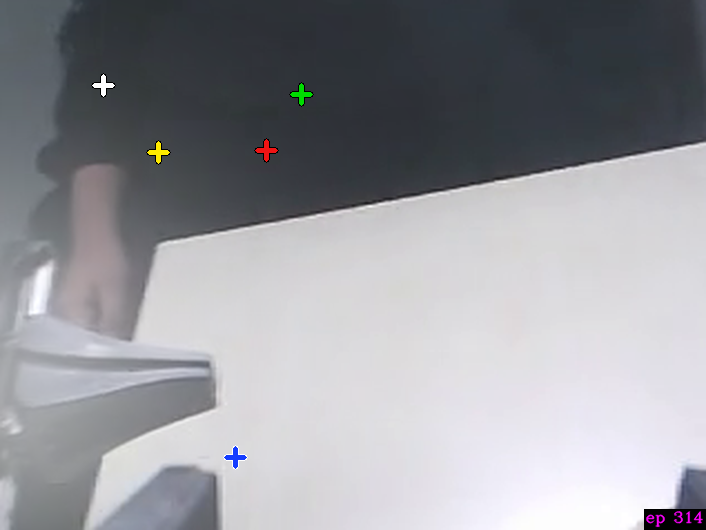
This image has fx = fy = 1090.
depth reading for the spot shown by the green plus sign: 103.1 cm
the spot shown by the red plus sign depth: 106.4 cm
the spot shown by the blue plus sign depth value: 70.0 cm
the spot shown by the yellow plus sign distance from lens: 112.1 cm
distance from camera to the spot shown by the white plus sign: 114.5 cm
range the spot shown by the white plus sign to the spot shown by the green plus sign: 23.5 cm
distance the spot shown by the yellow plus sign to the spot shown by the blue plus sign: 49.6 cm
